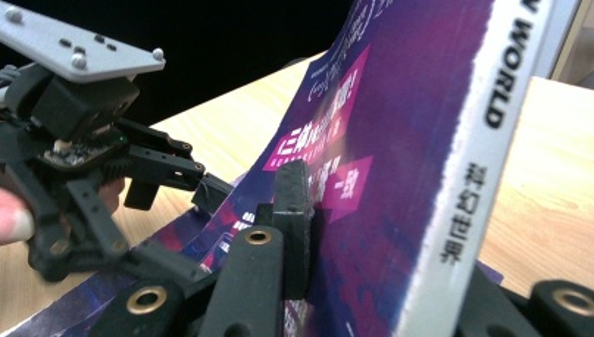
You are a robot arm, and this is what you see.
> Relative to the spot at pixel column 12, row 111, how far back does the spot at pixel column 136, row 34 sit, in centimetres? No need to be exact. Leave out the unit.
100
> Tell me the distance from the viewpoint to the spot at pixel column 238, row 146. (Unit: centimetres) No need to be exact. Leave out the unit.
35
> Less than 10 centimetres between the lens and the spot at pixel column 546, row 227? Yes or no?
no
